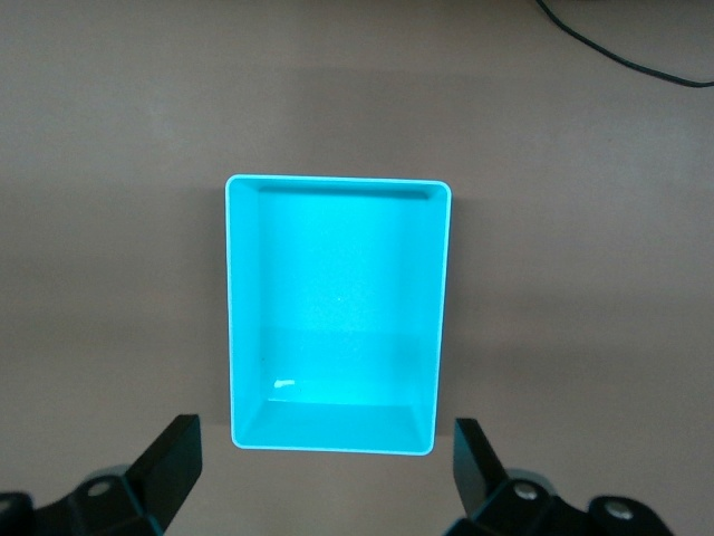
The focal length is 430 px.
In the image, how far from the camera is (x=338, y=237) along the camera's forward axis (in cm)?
56.6

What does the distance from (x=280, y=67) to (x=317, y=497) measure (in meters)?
0.595

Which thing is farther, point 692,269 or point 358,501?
point 358,501

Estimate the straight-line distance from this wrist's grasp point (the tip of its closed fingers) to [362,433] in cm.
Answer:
40.0

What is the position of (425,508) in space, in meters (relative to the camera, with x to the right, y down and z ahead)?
(0.097, 0.351, 0.631)

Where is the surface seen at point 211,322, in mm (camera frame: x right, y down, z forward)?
(-203, 72, 590)

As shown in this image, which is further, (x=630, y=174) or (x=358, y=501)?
(x=358, y=501)

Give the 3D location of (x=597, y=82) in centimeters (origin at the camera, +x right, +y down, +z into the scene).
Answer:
(29.4, -23.2, 53.0)

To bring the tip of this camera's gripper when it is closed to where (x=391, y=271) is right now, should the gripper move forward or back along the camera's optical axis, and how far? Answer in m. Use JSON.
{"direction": "forward", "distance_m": 0.408}

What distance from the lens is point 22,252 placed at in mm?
579

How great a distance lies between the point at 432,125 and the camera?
542mm

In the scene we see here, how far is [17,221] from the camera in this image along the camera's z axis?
572mm

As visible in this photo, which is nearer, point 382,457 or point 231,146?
point 231,146

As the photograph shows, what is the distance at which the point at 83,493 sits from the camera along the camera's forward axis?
0.337 feet

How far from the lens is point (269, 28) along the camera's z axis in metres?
0.527

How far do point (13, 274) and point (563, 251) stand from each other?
29.22 inches

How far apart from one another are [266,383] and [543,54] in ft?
1.828

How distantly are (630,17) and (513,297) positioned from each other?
368 mm

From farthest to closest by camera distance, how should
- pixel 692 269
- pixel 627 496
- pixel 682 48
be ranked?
1. pixel 627 496
2. pixel 692 269
3. pixel 682 48

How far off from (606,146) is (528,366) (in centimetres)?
30.4

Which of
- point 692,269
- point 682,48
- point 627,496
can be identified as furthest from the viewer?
point 627,496

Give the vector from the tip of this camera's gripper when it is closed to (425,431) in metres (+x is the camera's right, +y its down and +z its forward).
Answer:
(0.091, 0.137, 0.360)

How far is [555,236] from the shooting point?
1.845ft

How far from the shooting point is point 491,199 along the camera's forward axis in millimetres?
556

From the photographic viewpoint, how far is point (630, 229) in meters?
0.559

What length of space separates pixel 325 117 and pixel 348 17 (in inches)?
4.80

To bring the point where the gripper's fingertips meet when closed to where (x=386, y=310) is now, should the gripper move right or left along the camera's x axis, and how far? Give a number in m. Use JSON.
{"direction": "right", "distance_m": 0.047}
